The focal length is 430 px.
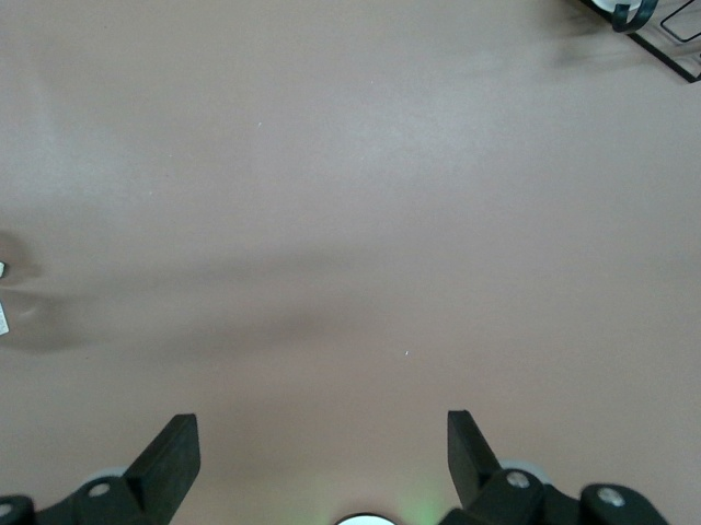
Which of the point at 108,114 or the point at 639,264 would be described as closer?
the point at 108,114

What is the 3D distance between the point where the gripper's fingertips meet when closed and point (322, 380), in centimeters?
51.2

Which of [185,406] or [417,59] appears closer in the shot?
[417,59]

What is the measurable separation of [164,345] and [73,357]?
146 millimetres

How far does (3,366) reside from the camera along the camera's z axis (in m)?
0.655

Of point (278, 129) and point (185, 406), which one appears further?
point (185, 406)

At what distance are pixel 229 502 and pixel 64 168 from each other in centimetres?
58.3

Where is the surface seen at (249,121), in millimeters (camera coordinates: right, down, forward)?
(-144, -197, 583)

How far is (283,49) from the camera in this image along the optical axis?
0.565m

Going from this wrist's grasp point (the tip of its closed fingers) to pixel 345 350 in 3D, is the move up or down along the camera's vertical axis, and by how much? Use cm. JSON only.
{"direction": "down", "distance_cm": 7.3}

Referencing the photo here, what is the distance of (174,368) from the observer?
0.656 metres

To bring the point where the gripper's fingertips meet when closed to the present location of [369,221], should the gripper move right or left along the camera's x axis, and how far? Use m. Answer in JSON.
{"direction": "right", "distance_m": 0.034}

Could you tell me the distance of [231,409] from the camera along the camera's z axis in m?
0.670

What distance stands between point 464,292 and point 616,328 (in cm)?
24.1

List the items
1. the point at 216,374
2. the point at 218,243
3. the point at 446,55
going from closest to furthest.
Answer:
the point at 446,55, the point at 218,243, the point at 216,374

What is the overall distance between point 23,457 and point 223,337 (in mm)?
400

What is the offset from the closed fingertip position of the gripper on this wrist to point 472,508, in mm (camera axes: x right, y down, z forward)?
(37, -6, -72)

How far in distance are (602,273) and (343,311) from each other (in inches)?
15.33

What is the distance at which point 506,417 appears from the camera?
2.203 ft

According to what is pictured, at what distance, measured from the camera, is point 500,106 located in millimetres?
578

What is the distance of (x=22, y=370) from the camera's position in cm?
65.7

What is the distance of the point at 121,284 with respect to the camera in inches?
24.79

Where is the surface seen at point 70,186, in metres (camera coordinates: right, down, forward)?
(-0.404, -0.111, 0.601)

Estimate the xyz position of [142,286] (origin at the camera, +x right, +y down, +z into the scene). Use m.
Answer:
(-0.314, 0.033, 0.630)

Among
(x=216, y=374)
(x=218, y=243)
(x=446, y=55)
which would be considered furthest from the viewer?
(x=216, y=374)

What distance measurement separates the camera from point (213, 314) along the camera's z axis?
0.639 metres

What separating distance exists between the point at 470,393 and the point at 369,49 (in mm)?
526
